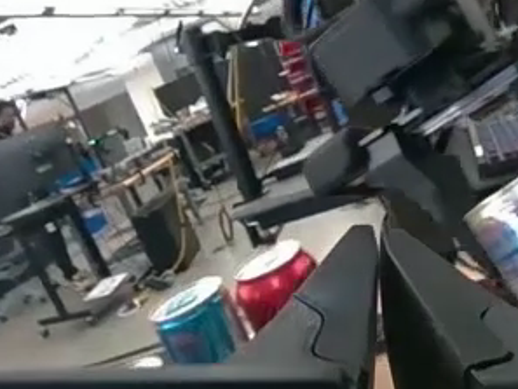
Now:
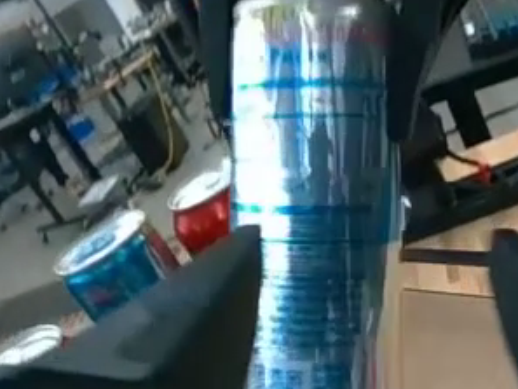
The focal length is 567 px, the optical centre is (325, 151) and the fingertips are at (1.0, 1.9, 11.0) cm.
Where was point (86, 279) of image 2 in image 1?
[175, 326]
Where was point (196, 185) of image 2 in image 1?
[256, 262]
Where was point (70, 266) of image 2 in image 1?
[161, 315]
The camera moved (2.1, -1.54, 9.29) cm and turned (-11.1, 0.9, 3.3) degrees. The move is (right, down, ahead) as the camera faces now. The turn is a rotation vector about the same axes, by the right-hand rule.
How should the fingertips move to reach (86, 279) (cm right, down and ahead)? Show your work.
Same point in image 1: (175, 326)
Lens distortion: small
Without the rotation = (175, 326) rotated by (11.1, -0.9, -3.3) degrees = (179, 220)
Parallax in x = 179 - 86 = 93 px
Pixels from centre = 179 - 325 = -146 px
Depth = (focal length · move right - pixels from centre · move ahead) / parallax = (567 · 2.1 - (-146) · 9.29) / 93 = (1190.7 - (-1356.34)) / 93 = 2547.04 / 93 = 27.4 cm
Right of the camera ≈ -11.7 cm
Down from the camera ≈ 6.2 cm
Offset = (right, down, depth) - fingertips = (-11.7, 6.2, 27.4) - (1.0, 1.9, 11.0) = (-12.7, 4.3, 16.4) cm
Between the fingers? no
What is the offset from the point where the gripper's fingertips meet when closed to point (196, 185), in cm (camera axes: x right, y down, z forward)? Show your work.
Same point in image 1: (256, 262)
Lens distortion: small
Without the rotation = (256, 262) rotated by (11.1, -0.9, -3.3) degrees = (252, 155)
Parallax in x = 252 - 196 = 56 px
Pixels from centre = 252 - 325 = -73 px
Depth = (focal length · move right - pixels from centre · move ahead) / parallax = (567 · 2.1 - (-73) · 9.29) / 56 = (1190.7 - (-678.17)) / 56 = 1868.87 / 56 = 33.4 cm
Right of the camera = (x - centre x) · depth / focal length = (196 - 325) · 33.4 / 567 = -7.6 cm
Down from the camera = (y - centre y) · depth / focal length = (185 - 151) · 33.4 / 567 = 2.0 cm
Offset = (right, down, depth) - fingertips = (-7.6, 2.0, 33.4) - (1.0, 1.9, 11.0) = (-8.6, 0.1, 22.4) cm
Between the fingers? no
